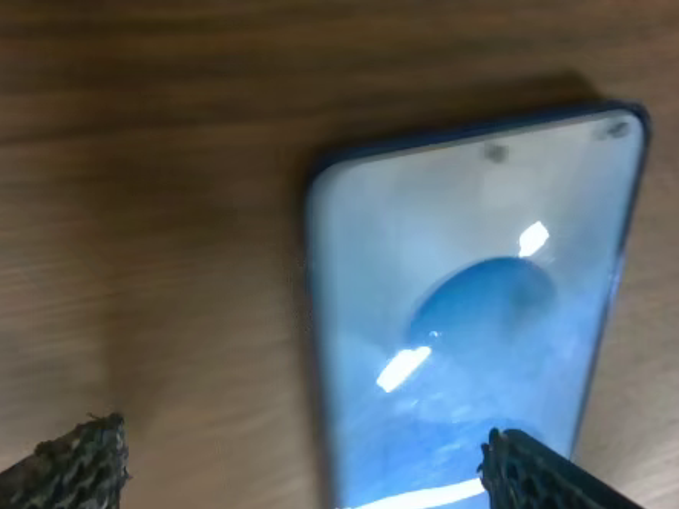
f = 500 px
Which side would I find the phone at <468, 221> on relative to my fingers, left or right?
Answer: right
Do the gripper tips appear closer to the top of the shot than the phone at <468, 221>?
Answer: no
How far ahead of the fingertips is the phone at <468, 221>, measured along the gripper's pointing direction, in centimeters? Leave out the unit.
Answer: 2.5
